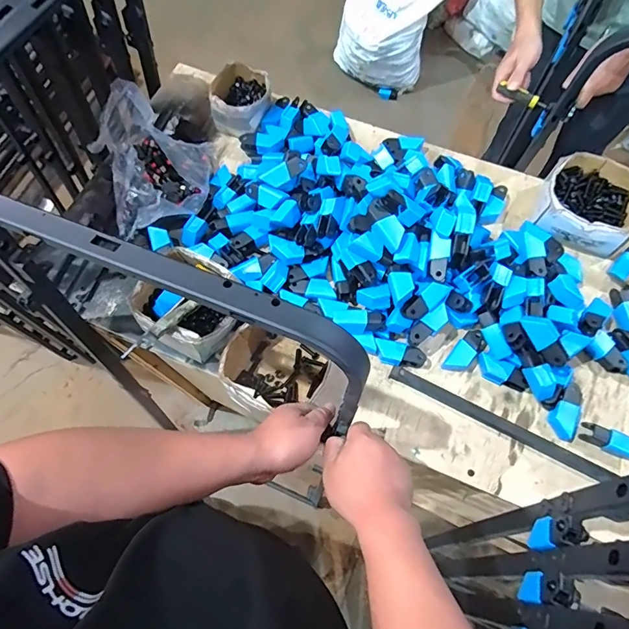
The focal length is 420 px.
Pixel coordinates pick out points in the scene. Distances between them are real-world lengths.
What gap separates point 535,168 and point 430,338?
32.59 inches

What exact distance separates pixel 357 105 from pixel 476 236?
1.67 metres

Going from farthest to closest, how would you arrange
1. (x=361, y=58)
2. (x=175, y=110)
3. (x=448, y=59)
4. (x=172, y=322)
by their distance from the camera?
(x=448, y=59), (x=361, y=58), (x=175, y=110), (x=172, y=322)

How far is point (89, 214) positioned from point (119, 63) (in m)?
0.32

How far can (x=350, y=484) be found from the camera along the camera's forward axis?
43.9 cm

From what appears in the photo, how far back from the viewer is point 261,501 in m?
1.26

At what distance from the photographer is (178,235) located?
2.617 feet

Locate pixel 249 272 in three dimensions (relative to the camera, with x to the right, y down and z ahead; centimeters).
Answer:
(-11.4, -7.4, 74.9)

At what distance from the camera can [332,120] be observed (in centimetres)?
84.5

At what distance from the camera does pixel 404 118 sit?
2017 mm

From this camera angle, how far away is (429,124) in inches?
78.51

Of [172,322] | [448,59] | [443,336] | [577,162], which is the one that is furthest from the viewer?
[448,59]

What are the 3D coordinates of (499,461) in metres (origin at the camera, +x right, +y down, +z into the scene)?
(0.276, 0.219, 0.632)

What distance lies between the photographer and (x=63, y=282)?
74.0 centimetres

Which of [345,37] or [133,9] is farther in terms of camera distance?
[345,37]

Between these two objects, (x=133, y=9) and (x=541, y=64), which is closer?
(x=133, y=9)

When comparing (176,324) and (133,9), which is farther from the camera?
(133,9)

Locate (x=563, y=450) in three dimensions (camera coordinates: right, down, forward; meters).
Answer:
(0.379, 0.206, 0.644)

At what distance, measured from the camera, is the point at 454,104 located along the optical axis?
1.99 metres

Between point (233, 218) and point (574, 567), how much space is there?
69.2 cm

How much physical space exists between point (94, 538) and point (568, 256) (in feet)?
2.61

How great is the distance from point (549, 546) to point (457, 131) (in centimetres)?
187.2

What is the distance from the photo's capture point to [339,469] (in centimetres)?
45.4
